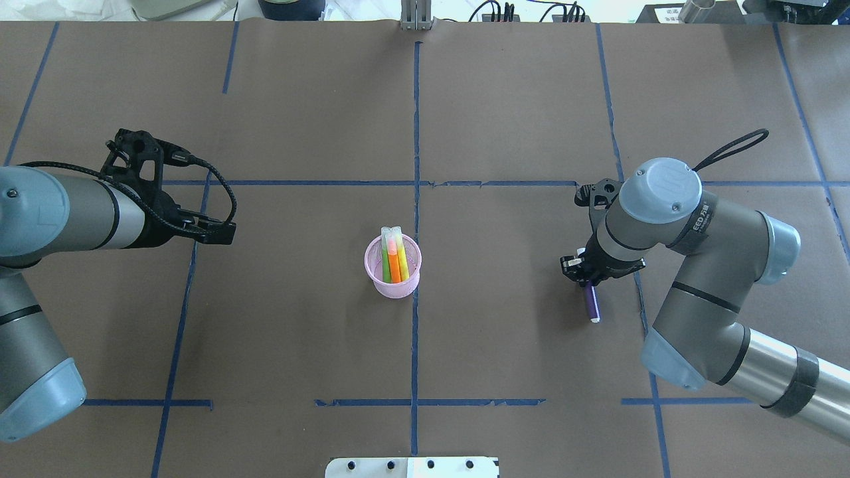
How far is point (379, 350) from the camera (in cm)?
78.5
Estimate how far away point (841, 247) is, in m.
0.860
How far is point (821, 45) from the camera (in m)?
1.028
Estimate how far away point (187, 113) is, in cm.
94.4
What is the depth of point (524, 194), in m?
0.892
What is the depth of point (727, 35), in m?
1.031
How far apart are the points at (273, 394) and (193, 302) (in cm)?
22.2
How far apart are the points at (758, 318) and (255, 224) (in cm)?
91.5
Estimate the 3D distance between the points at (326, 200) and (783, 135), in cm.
93.0
